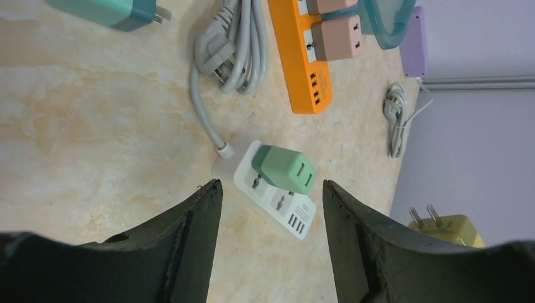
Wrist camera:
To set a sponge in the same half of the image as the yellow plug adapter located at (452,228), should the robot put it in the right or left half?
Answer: Right.
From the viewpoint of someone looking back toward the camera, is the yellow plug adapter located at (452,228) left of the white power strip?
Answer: Yes.
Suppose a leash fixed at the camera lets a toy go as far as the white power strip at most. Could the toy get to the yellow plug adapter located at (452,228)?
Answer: Yes.
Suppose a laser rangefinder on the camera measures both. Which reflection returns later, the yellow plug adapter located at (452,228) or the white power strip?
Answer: The white power strip.
